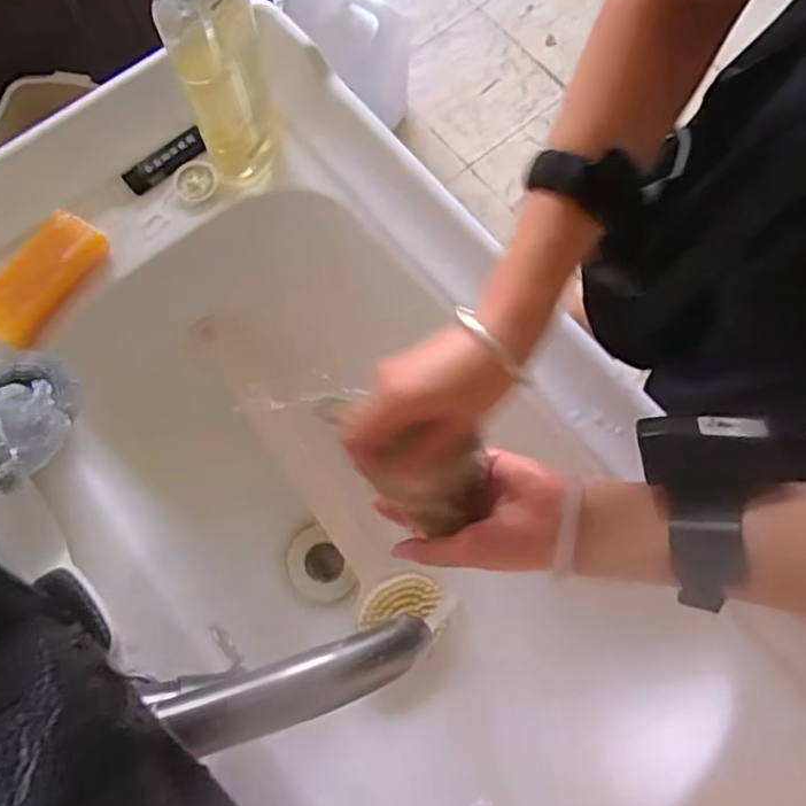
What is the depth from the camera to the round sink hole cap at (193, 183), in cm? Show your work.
Edges: (196, 159), (196, 206)
Physical size across the view ≈ 4.0 cm
Size in the image = 206 - 159 = 47 px
Focal length ≈ 710 px
Distance = focal length * physical size / size in the image = 710 * 4.0 / 47 = 60.4 cm
